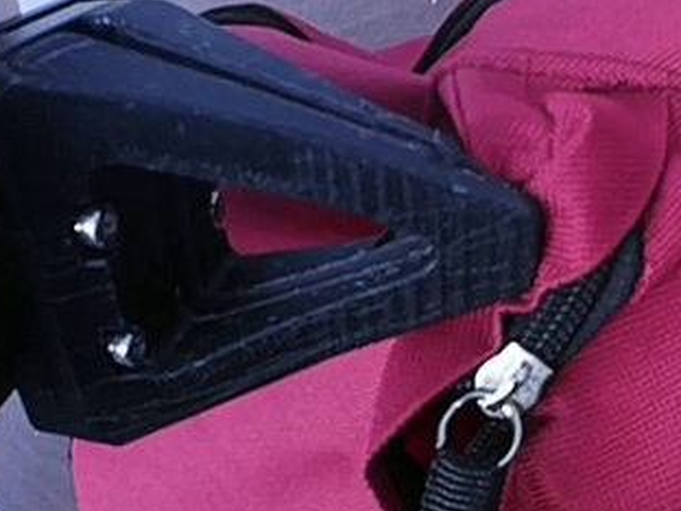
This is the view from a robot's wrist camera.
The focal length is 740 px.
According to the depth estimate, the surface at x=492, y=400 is four inches from the camera.
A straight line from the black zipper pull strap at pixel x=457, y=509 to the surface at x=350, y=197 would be two inches long.
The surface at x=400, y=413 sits four inches from the camera.
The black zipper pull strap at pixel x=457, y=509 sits four inches from the camera.
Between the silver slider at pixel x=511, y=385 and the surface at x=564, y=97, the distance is two inches.
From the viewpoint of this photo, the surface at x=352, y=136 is four inches away.
